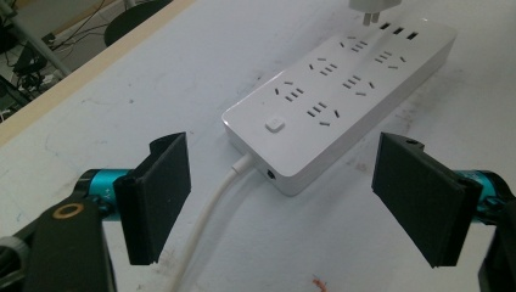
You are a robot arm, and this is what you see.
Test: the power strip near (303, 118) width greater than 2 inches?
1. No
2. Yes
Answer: 2
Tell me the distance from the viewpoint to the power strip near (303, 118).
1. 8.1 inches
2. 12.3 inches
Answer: 1
